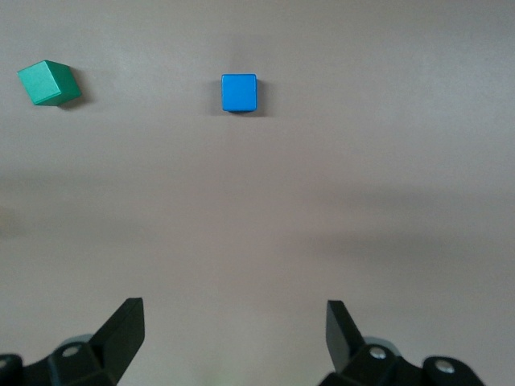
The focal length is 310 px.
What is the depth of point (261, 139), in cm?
50.4
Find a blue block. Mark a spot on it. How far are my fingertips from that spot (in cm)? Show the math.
Where the fingertips would meet: pixel (239, 307), depth ≈ 16.4 cm
Blue block: pixel (238, 86), depth ≈ 43.6 cm
Forward = object depth - fingertip depth = 43.6 - 16.4 = 27.2 cm
Right of the fingertips ≈ -1.9 cm
Down from the fingertips ≈ -21.1 cm
Total distance = √(forward² + right² + down²) = √(27.2² + (-1.9)² + (-21.1)²) = 34.5 cm
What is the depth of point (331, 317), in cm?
14.0
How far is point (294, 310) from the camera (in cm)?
57.8
